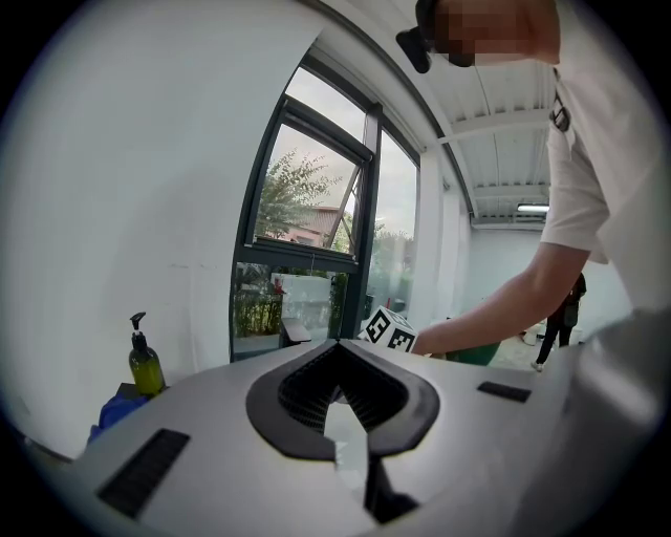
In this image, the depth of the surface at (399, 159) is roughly 153.3 centimeters.
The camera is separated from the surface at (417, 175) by 181.8 centimeters.
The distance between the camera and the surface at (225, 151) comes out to 32.4 centimeters.
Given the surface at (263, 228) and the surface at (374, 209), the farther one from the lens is the surface at (374, 209).
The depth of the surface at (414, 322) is 151.8 centimeters.
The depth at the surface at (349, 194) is 105.3 centimeters.
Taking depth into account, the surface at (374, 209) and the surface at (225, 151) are 91.5 centimeters apart.
